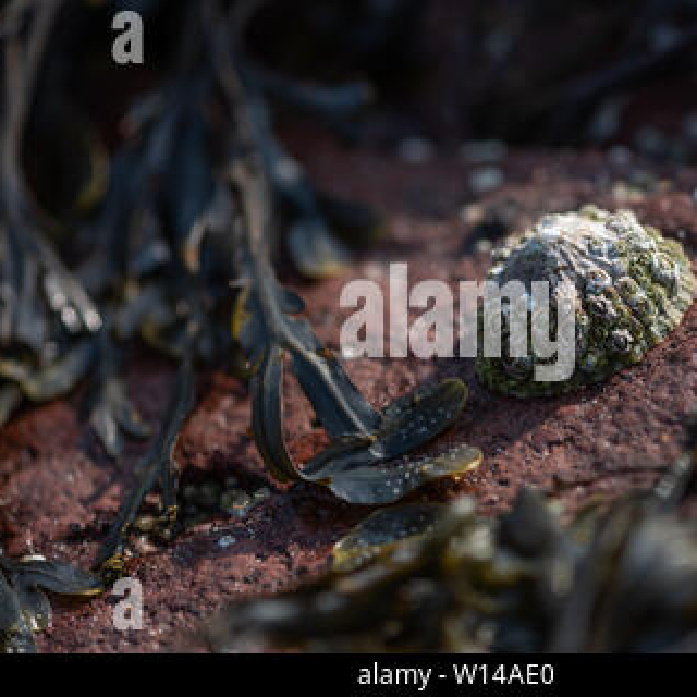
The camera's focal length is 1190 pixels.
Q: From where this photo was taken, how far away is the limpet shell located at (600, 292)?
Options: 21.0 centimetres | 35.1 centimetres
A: 21.0 centimetres
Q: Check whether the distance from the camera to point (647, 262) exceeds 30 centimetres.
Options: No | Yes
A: No
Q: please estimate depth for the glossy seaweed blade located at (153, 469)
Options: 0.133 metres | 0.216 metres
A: 0.216 metres
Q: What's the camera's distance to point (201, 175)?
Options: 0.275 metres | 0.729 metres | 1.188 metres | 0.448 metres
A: 0.275 metres
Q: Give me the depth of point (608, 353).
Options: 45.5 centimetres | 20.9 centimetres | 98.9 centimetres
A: 20.9 centimetres
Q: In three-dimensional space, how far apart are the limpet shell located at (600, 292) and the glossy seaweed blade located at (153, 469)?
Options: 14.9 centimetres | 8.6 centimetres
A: 8.6 centimetres
